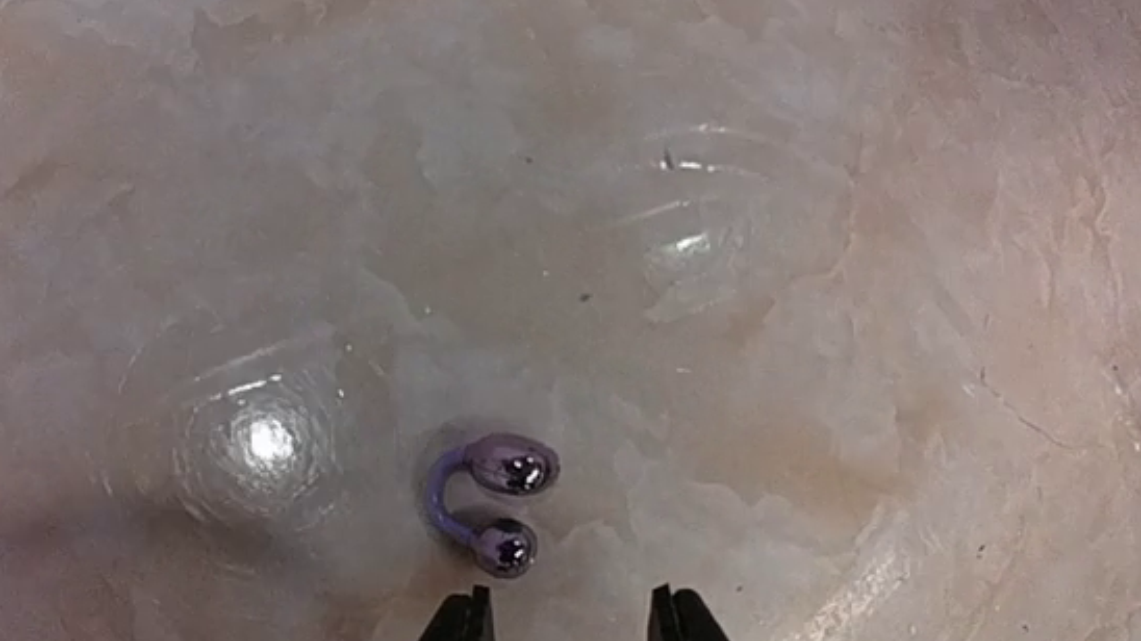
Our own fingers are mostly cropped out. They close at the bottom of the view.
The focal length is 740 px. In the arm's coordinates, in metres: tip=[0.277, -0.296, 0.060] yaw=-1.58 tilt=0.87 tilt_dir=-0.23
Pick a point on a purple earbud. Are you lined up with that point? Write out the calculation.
Purple earbud: at (511, 465)
Where the gripper would land, going straight down: (507, 596)
Gap right in the image ≈ 0.001 m
Gap up in the image ≈ 0.028 m
Image right, in the arm's axes = (cos(yaw), sin(yaw)) = (cos(-1.58), sin(-1.58)) = (-0.009, -1.000)
Image up, in the arm's axes = (-sin(yaw), cos(yaw)) = (1.000, -0.009)
Move = gap right × image right + gap up × image up = 0.001 × (-0.009, -1.000) + 0.028 × (1.000, -0.009) = (0.028, -0.001) m
Goal = tip + move = (0.277, -0.296) + (0.028, -0.001) = (0.305, -0.297) m
Length of the move = √(0.028² + (-0.001)²) = 0.028 m
Lined up (within 0.02 m)? 0.028 ≥ 0.02, so no
